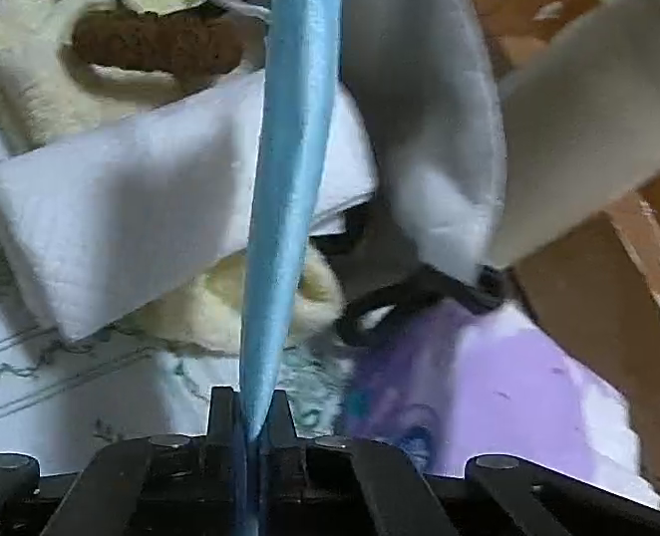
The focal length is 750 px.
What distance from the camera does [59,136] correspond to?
0.20 meters

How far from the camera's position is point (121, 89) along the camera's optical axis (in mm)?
226

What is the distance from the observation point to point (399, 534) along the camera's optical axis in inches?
3.16

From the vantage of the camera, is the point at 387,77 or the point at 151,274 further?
the point at 387,77

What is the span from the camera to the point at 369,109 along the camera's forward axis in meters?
0.24

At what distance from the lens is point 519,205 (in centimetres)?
27.5

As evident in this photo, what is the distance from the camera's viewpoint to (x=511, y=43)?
47.0cm

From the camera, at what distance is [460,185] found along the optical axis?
226mm

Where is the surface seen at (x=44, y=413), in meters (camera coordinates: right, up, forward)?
(-0.076, -0.040, 0.188)

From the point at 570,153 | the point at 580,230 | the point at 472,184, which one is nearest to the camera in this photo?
the point at 472,184

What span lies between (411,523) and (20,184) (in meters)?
0.14

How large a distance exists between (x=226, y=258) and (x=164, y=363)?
38mm

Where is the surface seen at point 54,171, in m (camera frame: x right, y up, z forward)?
(-0.070, 0.024, 0.179)

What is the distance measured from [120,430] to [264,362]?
0.10 meters

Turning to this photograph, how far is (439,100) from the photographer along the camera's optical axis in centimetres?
22.8

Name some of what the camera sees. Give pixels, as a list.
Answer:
- blue face mask (293, 138)

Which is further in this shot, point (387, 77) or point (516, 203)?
point (516, 203)
